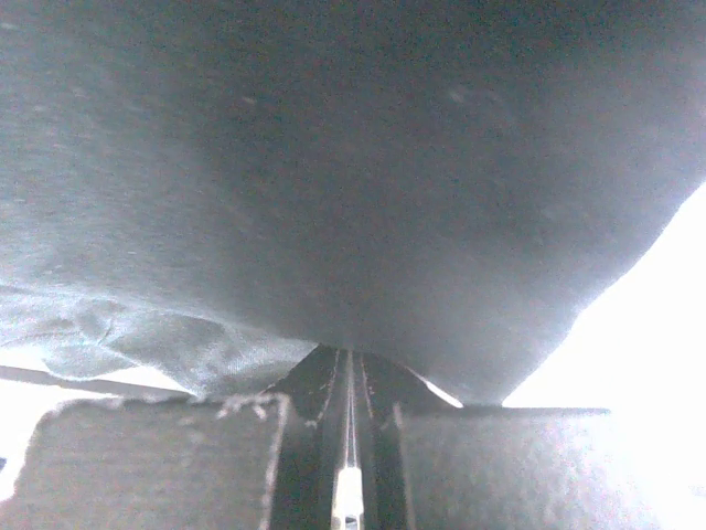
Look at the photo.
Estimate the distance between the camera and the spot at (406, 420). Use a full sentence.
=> The camera is separated from the spot at (406, 420) by 3.3 centimetres.
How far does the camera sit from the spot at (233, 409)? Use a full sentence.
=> The z-distance from the camera to the spot at (233, 409) is 3.3 centimetres.
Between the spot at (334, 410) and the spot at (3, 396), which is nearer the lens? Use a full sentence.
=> Between the spot at (334, 410) and the spot at (3, 396), the nearer to the camera turns out to be the spot at (334, 410).
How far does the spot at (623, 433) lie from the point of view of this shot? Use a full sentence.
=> Along the camera's viewing axis, the spot at (623, 433) is 3.1 centimetres out.
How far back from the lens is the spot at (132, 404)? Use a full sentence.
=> The distance between the lens and the spot at (132, 404) is 3.3 centimetres.
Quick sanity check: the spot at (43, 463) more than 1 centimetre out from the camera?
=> yes
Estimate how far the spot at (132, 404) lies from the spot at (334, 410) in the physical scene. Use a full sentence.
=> The estimated distance from the spot at (132, 404) to the spot at (334, 410) is 4.2 centimetres.
